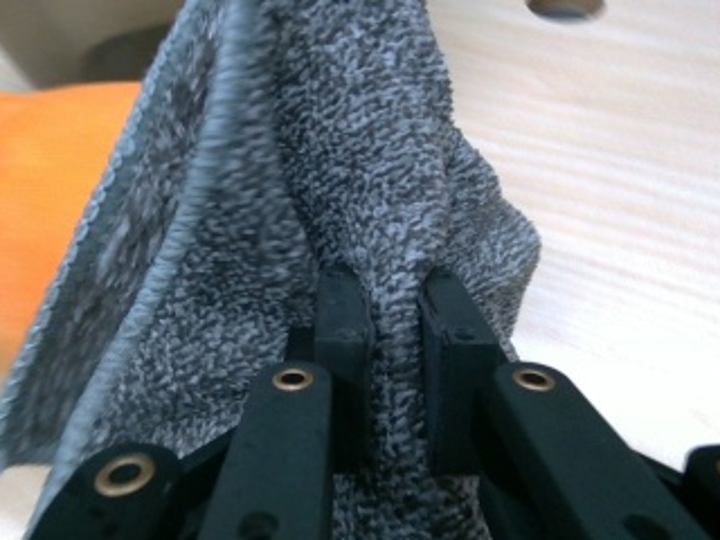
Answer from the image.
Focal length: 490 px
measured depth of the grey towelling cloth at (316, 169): 0.101 m
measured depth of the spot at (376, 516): 0.086 m
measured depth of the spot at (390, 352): 0.089 m
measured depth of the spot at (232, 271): 0.102 m
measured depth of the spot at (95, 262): 0.091 m
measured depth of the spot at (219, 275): 0.101 m
